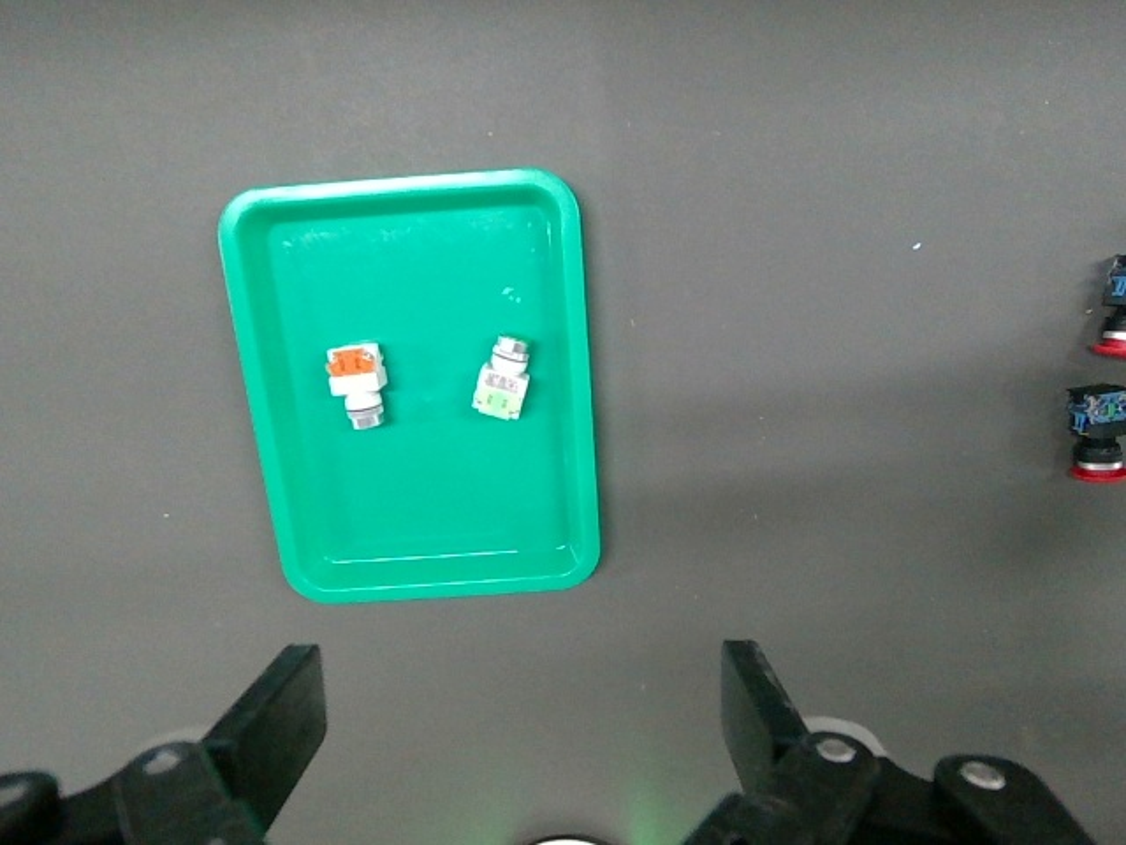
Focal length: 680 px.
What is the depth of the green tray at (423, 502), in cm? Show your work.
True size ≈ 33.2 cm
Opposite edges: (396, 177), (427, 597)
Size in pixels = sqrt((427 - 396)^2 + (597 - 177)^2) = 421 px
Distance = focal length * true size / size in pixels = 680 * 33.2 / 421 = 53.6 cm
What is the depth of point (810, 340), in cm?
54.4
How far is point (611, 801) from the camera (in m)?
0.66
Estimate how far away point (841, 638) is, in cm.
61.6
